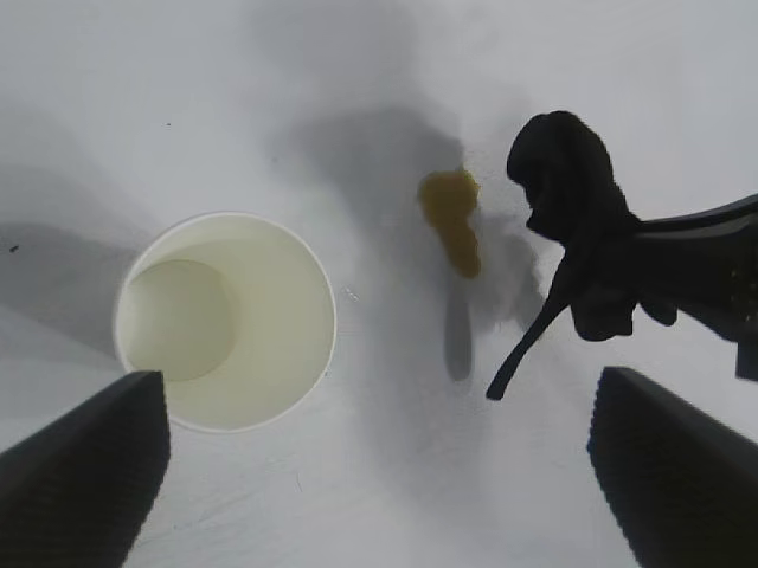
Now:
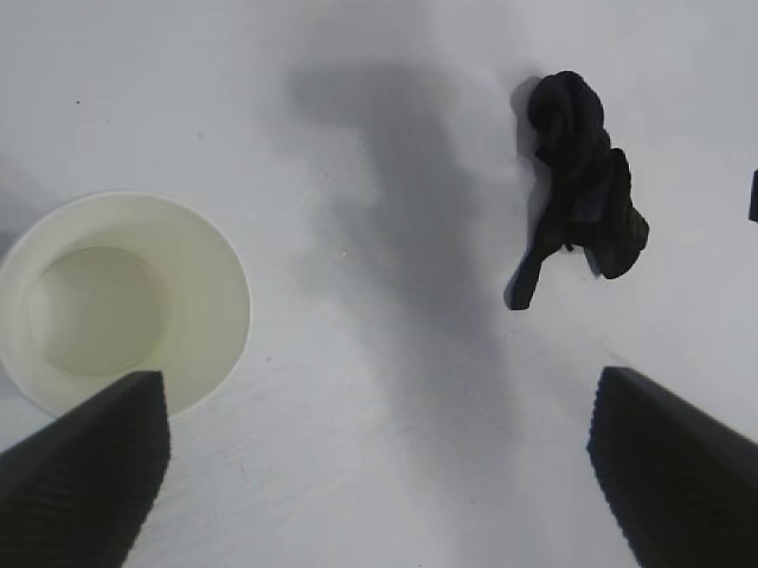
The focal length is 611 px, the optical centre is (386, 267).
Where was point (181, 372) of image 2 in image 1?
[261, 382]
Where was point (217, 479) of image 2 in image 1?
[274, 487]
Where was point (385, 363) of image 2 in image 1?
[432, 385]
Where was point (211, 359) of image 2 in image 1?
[292, 372]
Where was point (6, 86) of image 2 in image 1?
[111, 108]
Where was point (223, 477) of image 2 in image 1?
[280, 485]
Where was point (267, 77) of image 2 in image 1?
[339, 108]
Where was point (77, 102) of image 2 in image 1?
[171, 125]
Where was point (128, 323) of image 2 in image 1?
[204, 333]
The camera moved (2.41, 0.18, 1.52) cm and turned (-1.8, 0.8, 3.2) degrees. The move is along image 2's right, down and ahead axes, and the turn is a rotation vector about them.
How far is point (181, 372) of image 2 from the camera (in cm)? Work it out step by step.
Same point in image 1: (261, 382)
Lens distortion: small
Without the rotation = (261, 382) rotated by (1.8, -0.8, -3.2) degrees = (259, 370)
Parallax in x = 259 − 181 = 78 px
Pixels from centre = 259 − 386 = -127 px
Depth = (focal length × move right − pixels from centre × move ahead) ÷ parallax = (611 × 2.41 − (-127) × 1.52) ÷ 78 = (1472.51 − (-193.04)) ÷ 78 = 1665.55 ÷ 78 = 21.4 cm
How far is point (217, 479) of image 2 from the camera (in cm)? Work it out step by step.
Same point in image 1: (274, 487)
Lens distortion: small
Without the rotation = (274, 487) rotated by (1.8, -0.8, -3.2) degrees = (278, 472)
Parallax in x = 278 − 217 = 61 px
Pixels from centre = 278 − 386 = -108 px
Depth = (focal length × move right − pixels from centre × move ahead) ÷ parallax = (611 × 2.41 − (-108) × 1.52) ÷ 61 = (1472.51 − (-164.16)) ÷ 61 = 1636.67 ÷ 61 = 26.8 cm
